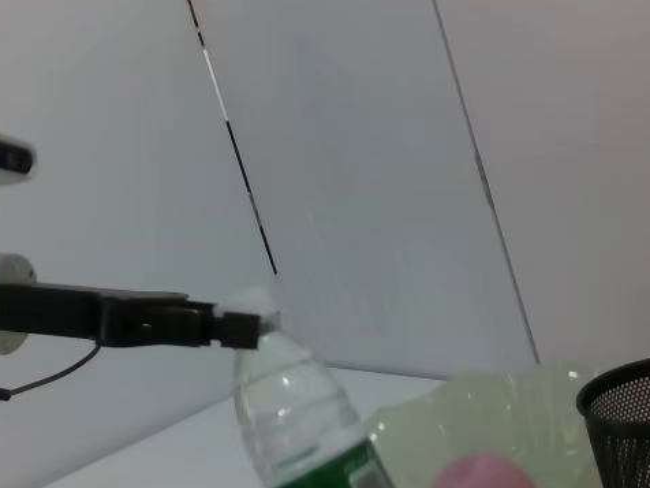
what's the real distance the point at (232, 6) to the point at (174, 48)
11 cm
i need the depth for the point at (180, 186)
100 cm
Work out how far the point at (232, 6) is from the camera's viewpoint.
93 cm
I want the depth gap: how far behind the point at (516, 274) is the point at (174, 48)?
29 cm
Measure the straight-line distance from the point at (432, 434) to the point at (545, 157).
23 cm
